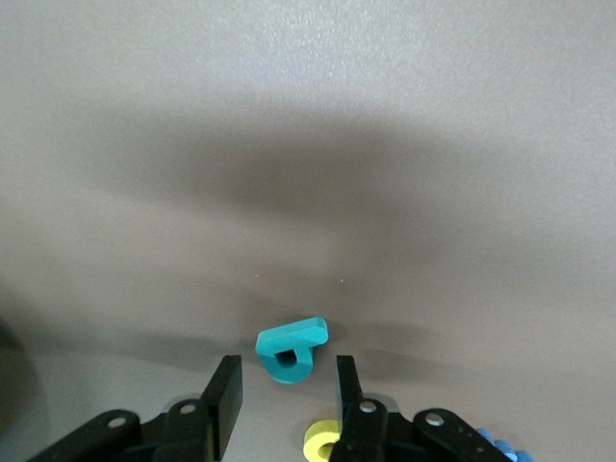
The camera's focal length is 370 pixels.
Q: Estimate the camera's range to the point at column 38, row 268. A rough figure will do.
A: The depth is 15 cm.
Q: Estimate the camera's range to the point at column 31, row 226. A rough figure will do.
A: The depth is 15 cm.
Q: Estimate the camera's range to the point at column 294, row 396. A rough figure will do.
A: The depth is 17 cm.
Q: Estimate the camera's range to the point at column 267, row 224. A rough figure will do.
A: The depth is 15 cm.
